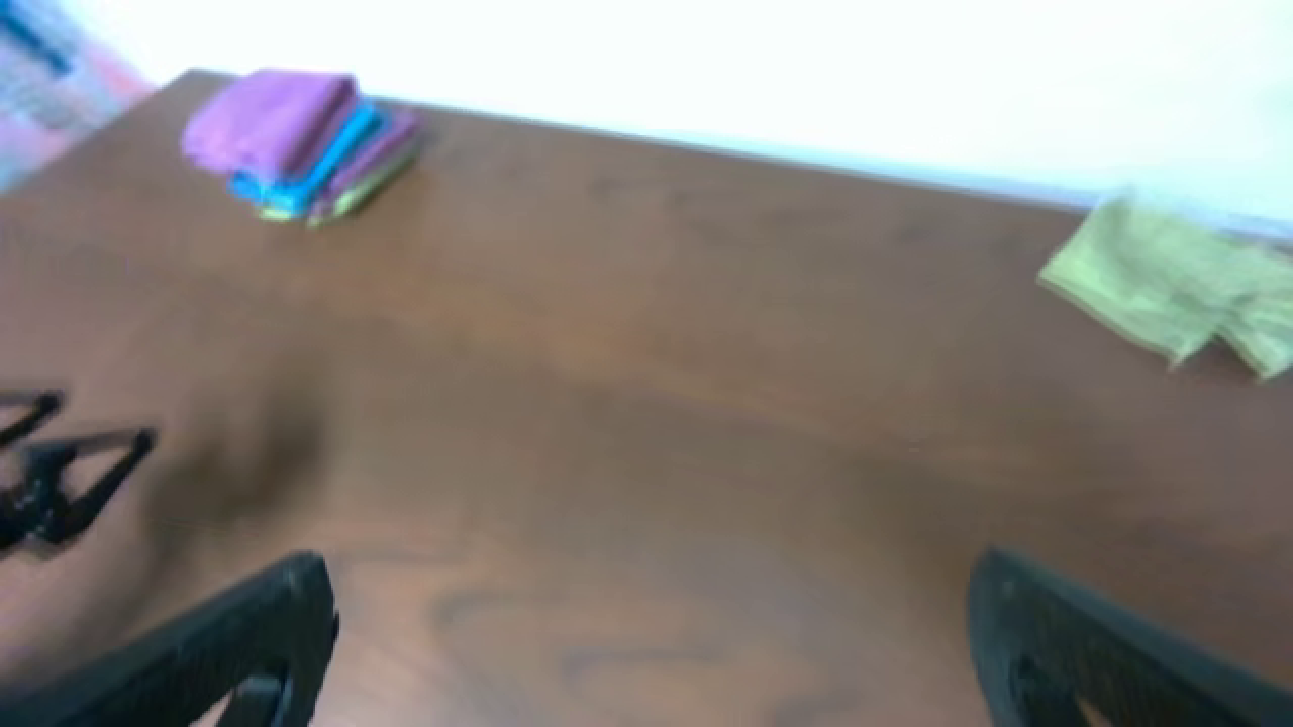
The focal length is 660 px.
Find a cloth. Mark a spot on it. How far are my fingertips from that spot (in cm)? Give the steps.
Where the fingertips would meet: at (639, 601), depth ≈ 9.5 cm
Cloth: at (1178, 283), depth ≈ 54.2 cm
Ahead = object depth - fingertip depth = 54.2 - 9.5 = 44.7 cm
Right of the fingertips ≈ 45.0 cm
Down from the fingertips ≈ -9.9 cm
Straight-line distance = √(ahead² + right² + down²) = √(44.7² + 45.0² + (-9.9)²) = 64.2 cm
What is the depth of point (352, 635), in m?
0.446
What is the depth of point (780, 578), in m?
0.450
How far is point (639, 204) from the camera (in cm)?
68.8
